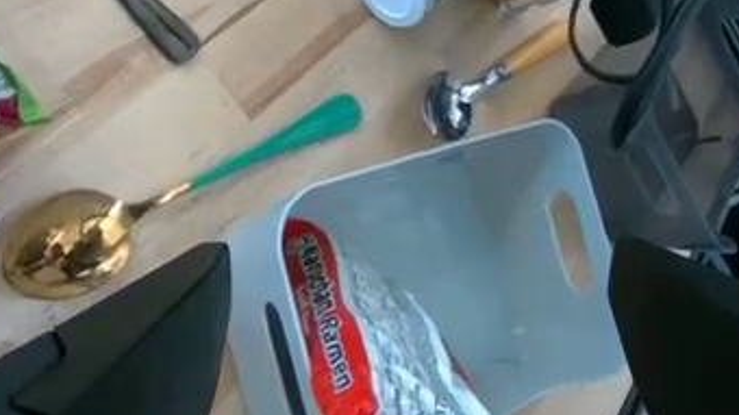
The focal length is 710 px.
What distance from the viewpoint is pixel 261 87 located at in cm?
35.7

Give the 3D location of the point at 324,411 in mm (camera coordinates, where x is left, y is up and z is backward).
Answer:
(15, -69, -247)

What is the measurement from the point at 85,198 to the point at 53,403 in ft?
0.788

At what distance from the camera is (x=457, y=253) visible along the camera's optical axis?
1.371 ft

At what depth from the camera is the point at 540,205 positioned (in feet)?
1.308

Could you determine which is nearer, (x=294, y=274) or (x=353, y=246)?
(x=294, y=274)

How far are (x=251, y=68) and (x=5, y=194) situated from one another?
130 mm

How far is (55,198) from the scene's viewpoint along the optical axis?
27.6cm

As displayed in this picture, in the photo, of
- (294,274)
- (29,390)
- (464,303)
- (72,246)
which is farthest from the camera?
(464,303)

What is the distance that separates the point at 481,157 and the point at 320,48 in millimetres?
110

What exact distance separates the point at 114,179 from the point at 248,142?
0.070m

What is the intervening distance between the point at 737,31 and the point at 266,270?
49.0 cm

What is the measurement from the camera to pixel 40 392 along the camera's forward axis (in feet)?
0.207

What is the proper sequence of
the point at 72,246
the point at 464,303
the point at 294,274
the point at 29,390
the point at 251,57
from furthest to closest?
the point at 464,303, the point at 251,57, the point at 294,274, the point at 72,246, the point at 29,390

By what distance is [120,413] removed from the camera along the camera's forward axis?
70 millimetres

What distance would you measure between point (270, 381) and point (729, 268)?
2.171ft

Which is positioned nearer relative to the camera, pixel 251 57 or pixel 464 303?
pixel 251 57

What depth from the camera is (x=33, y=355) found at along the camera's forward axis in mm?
70

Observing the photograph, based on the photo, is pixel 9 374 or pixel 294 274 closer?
pixel 9 374

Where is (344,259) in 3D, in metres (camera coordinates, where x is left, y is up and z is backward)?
(0.012, -0.023, -0.324)

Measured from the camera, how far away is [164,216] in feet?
1.049

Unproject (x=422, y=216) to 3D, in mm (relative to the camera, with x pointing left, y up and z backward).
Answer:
(-30, -4, -406)

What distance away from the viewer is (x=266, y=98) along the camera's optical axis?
357 millimetres
